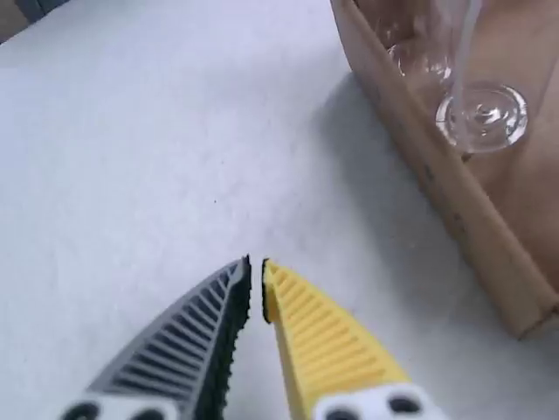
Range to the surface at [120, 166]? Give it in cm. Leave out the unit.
25.4
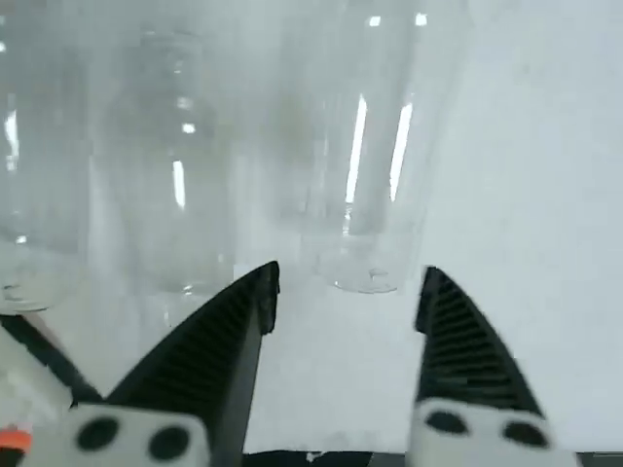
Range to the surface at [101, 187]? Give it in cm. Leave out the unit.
17.3
